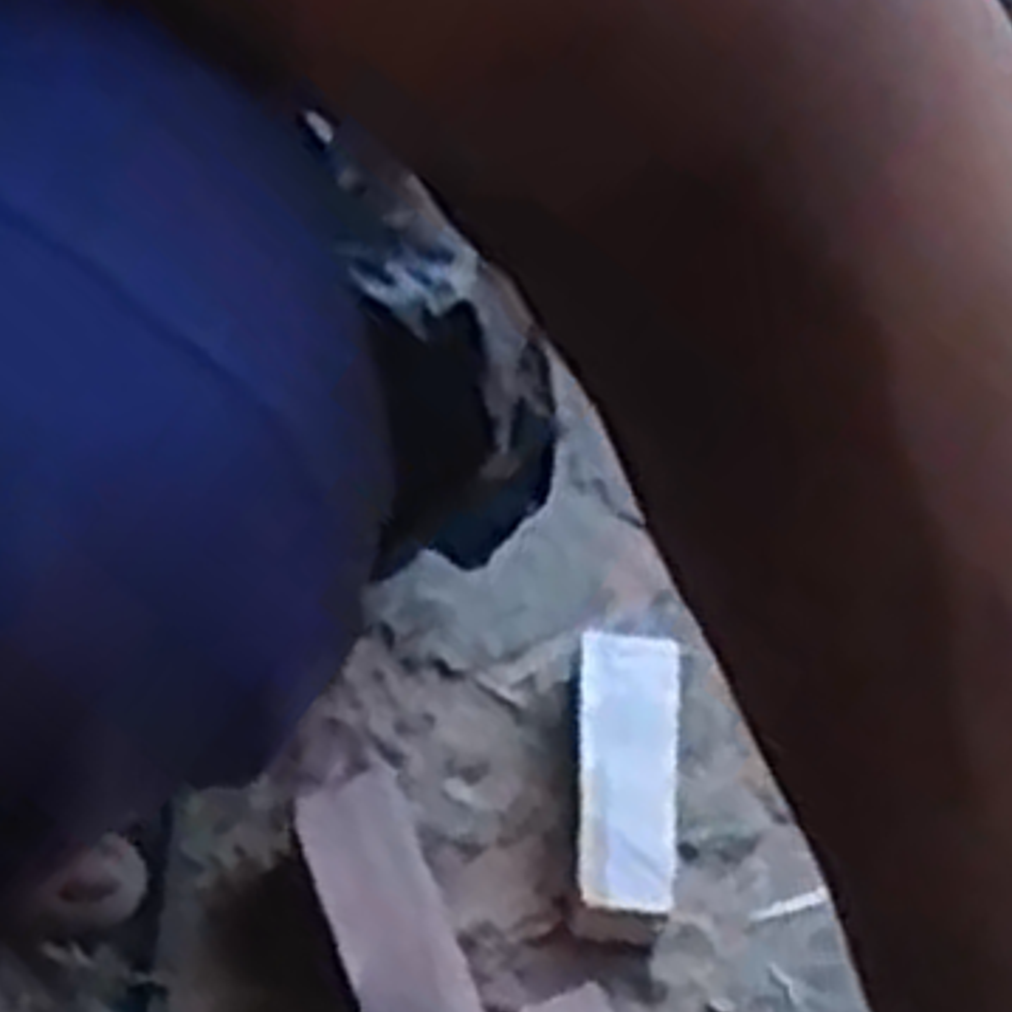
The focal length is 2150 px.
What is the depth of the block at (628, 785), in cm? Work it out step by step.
Edges: (629, 634), (624, 939)
True span ≈ 8.4 cm
Apparent span = √((629 − 624)² + (939 − 634)²) = 305 px
Depth = focal length × true span ÷ apparent span = 2150 × 8.4 ÷ 305 = 59.2 cm
